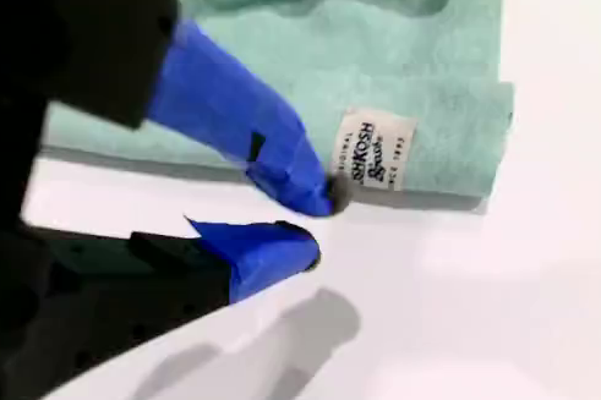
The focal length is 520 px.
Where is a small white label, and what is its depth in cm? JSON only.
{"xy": [375, 138], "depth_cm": 13.5}
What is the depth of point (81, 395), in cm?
13.6
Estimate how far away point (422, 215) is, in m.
0.143
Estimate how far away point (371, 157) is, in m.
0.136
